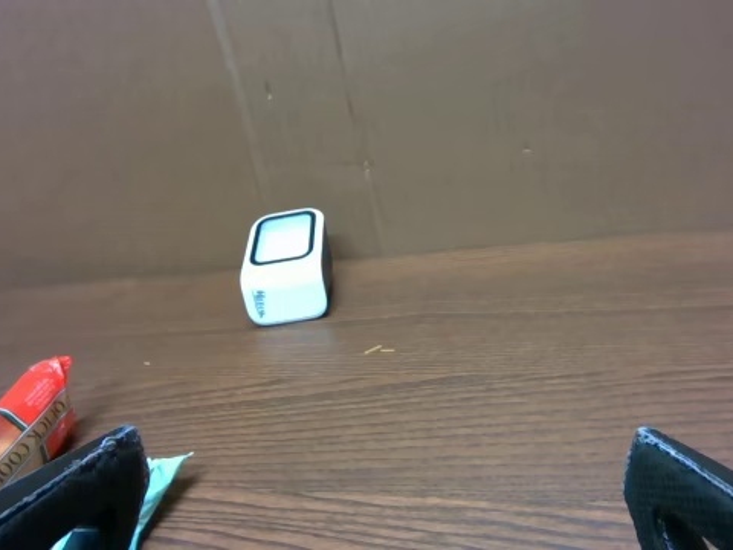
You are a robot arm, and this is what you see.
does the camera sit more than 800 mm from point (403, 355)
Reply YES or NO.

NO

Which sits closer to the camera, point (466, 110) or point (116, 109), in this frame?

Point (466, 110)

Which is at less depth: point (463, 25) or point (591, 463)?

Point (591, 463)

Which is closest to the camera between point (423, 246) and point (646, 309)?

Point (646, 309)

